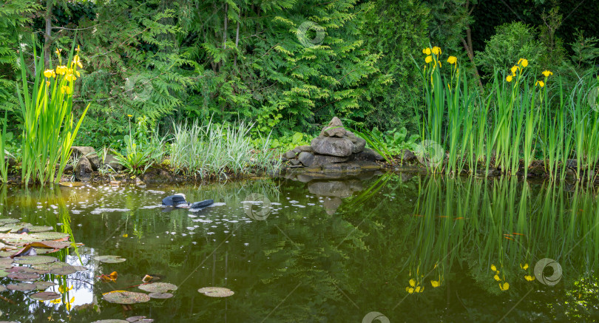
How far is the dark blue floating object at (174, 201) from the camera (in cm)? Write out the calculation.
Opposite edges: (161, 202), (185, 198)
True size ≈ 17.8 cm
Size in pixels = √((185 - 161)² + (202 - 198)²) = 24 px
Focal length ≈ 460 px
Distance from the camera = focal length × true size / size in pixels = 460 × 17.8 / 24 = 341.2 cm
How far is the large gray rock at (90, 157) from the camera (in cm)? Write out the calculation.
Opposite edges: (71, 147), (100, 165)
True size ≈ 35.9 cm
Size in pixels = √((100 - 71)² + (165 - 147)²) = 34 px
Distance from the camera = focal length × true size / size in pixels = 460 × 35.9 / 34 = 485.7 cm
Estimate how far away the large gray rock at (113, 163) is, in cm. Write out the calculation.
Opposite edges: (105, 156), (123, 168)
True size ≈ 21.9 cm
Size in pixels = √((123 - 105)² + (168 - 156)²) = 22 px
Distance from the camera = focal length × true size / size in pixels = 460 × 21.9 / 22 = 457.9 cm
